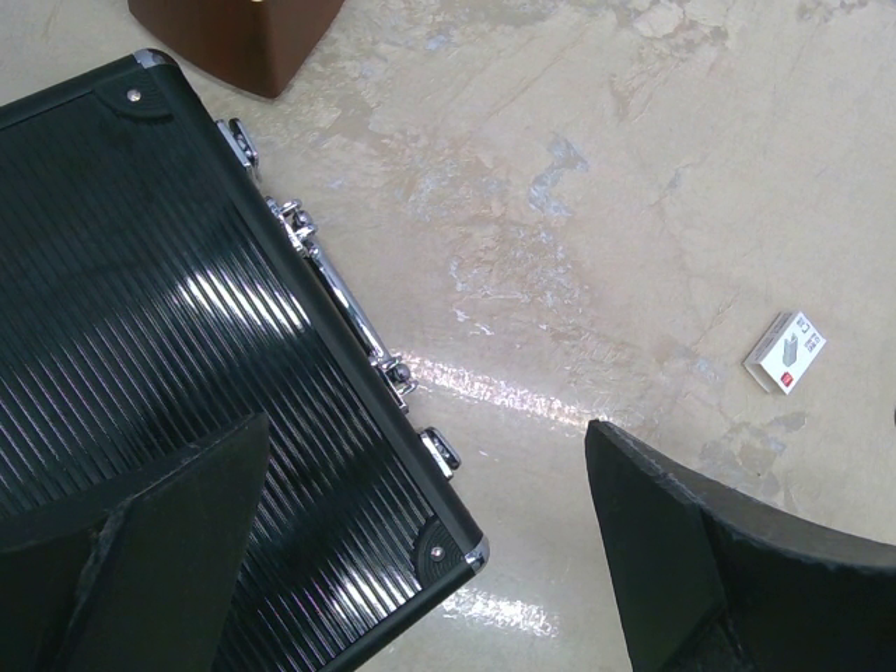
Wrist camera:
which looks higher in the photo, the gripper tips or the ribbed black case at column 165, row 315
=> the ribbed black case at column 165, row 315
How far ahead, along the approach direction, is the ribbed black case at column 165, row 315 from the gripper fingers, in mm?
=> 88 mm
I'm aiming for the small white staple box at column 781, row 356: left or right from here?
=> right
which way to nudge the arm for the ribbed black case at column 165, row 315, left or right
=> left
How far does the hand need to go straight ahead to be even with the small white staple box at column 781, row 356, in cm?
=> 15.4 cm
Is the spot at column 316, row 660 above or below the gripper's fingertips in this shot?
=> below
